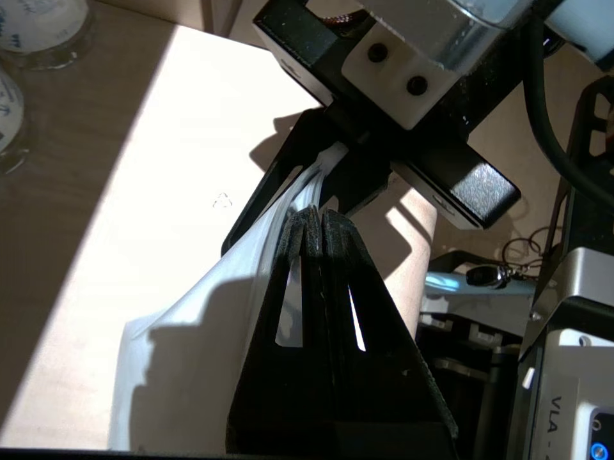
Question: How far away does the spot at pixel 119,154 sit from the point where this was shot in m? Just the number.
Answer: 0.251

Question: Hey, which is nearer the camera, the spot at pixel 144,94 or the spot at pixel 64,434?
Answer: spot at pixel 64,434

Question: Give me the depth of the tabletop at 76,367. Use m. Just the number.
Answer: 0.215

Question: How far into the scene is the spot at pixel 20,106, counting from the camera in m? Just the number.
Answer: 0.222

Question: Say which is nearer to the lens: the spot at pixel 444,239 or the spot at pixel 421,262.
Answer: spot at pixel 421,262

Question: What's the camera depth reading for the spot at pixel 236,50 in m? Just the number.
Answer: 0.284

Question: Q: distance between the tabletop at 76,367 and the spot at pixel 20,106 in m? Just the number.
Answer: 0.147

